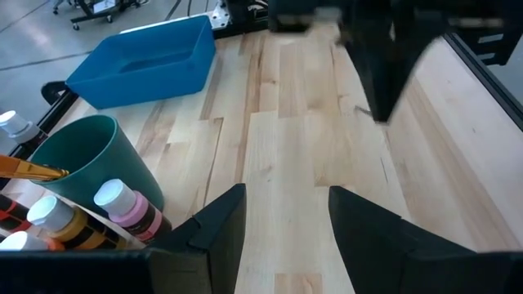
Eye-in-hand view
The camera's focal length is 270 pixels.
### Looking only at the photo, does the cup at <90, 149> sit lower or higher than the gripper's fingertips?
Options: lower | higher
higher

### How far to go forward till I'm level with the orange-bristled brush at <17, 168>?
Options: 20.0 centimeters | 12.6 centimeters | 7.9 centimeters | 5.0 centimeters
7.9 centimeters

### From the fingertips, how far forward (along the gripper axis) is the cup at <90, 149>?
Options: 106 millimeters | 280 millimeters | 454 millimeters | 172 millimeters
172 millimeters

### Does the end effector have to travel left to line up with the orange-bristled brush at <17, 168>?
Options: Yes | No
Yes

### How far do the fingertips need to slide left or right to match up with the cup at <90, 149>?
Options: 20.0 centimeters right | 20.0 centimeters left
20.0 centimeters left

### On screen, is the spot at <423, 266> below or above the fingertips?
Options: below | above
below

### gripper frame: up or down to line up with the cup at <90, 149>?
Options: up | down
down

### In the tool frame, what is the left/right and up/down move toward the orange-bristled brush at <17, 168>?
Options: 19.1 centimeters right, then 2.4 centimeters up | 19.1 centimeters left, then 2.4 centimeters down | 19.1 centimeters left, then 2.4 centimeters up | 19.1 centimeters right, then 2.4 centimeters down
19.1 centimeters left, then 2.4 centimeters down

